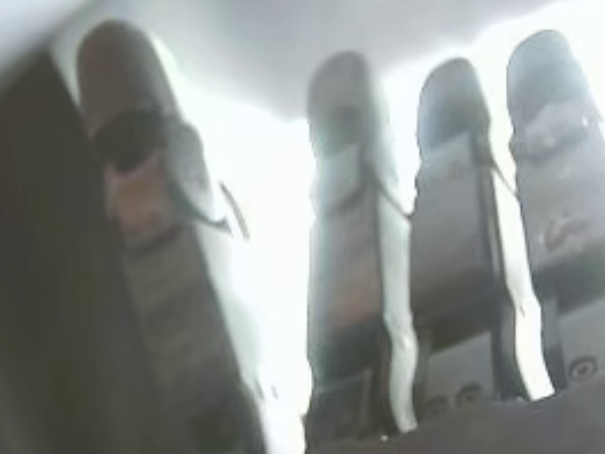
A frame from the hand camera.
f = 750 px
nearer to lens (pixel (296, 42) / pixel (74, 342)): Pixel (296, 42).
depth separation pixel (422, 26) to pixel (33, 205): 41.3 centimeters.
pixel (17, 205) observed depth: 78.7 centimeters.
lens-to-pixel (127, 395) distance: 77.6 centimeters.
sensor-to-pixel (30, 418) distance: 76.1 centimeters.
